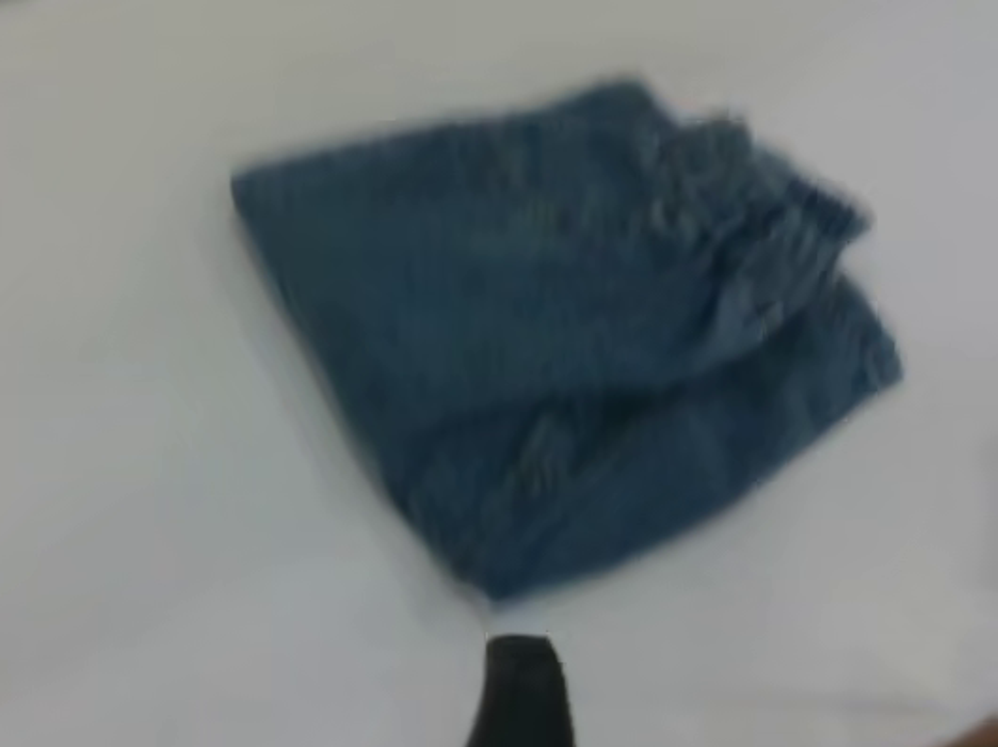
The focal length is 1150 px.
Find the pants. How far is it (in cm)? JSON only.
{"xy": [548, 320], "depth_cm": 52.8}
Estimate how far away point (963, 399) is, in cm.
58.5
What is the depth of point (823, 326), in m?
0.56
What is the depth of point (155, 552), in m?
0.51
